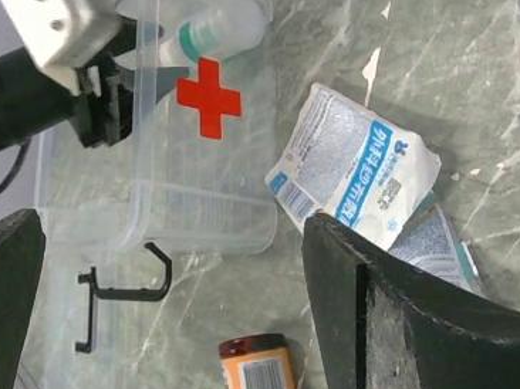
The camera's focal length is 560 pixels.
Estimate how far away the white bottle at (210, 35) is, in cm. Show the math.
Real size ~ 4.0 cm
Edge pixels: (201, 12), (221, 60)
Size in the image = sqrt((221 - 201)**2 + (60 - 12)**2) = 52 px
Distance = focal length * real size / size in the image = 560 * 4.0 / 52 = 43.1 cm
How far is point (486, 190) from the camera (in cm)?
28.3
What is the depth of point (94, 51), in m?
0.33
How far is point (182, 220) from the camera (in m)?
0.35
